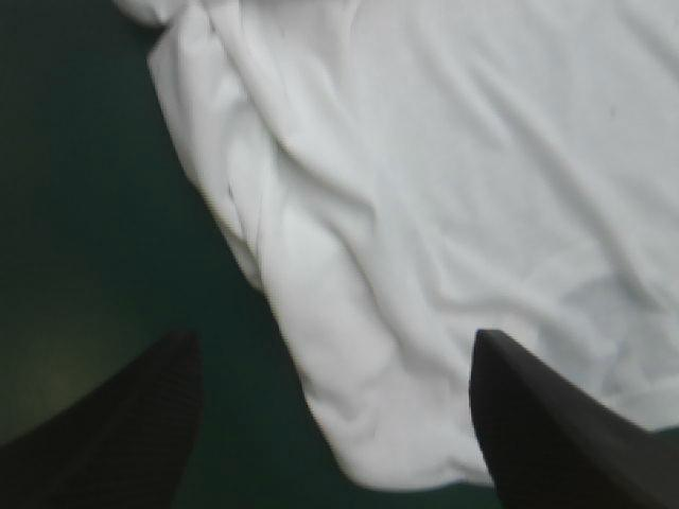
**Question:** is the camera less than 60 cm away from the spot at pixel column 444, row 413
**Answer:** Yes.

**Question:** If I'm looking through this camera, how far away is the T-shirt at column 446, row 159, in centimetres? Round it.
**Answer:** 30 cm.

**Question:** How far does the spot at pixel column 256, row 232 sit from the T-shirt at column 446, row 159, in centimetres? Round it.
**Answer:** 12 cm.

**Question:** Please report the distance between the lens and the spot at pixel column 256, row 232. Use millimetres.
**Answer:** 263 mm.

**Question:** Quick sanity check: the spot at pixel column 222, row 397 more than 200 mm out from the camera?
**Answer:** Yes.

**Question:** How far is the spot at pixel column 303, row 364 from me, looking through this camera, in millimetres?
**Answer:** 268 mm.

